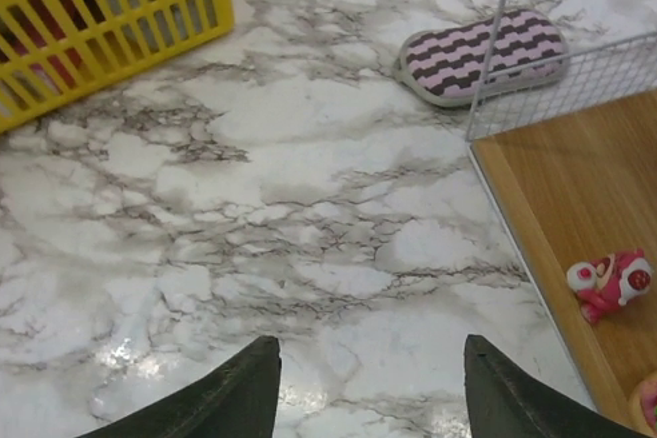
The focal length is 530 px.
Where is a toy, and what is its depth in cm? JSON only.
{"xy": [616, 278], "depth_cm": 34.3}
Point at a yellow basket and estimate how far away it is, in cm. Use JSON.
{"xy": [58, 30], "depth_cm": 39.9}
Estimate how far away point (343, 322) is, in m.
0.397
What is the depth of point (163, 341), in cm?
39.1
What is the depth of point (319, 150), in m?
0.453
